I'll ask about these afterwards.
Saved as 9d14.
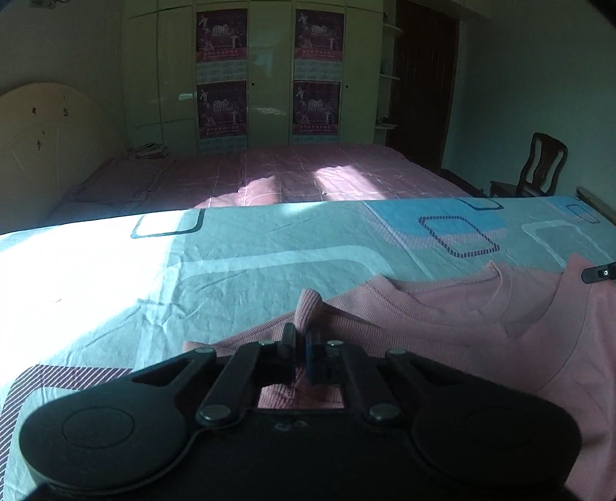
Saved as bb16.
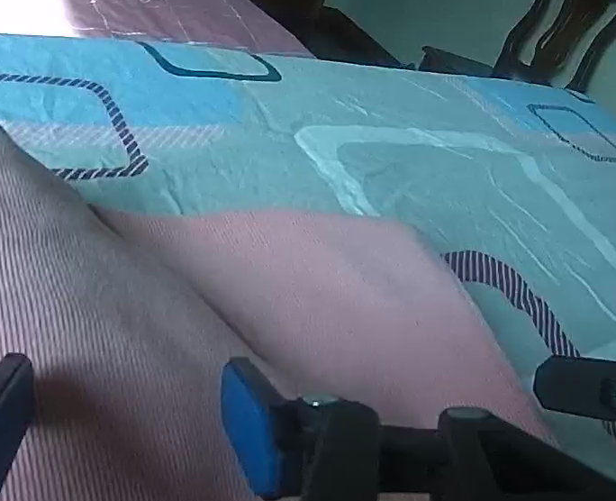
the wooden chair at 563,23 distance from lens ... 233 cm.
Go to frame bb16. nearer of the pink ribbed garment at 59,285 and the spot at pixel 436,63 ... The pink ribbed garment at 59,285.
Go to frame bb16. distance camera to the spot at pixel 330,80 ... 56 cm.
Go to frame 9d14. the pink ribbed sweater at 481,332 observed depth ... 22 cm.
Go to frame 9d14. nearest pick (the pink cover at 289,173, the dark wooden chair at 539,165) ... The pink cover.
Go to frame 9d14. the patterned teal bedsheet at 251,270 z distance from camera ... 30 cm.
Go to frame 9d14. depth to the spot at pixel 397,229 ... 38 cm.
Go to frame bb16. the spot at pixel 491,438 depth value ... 10 cm.
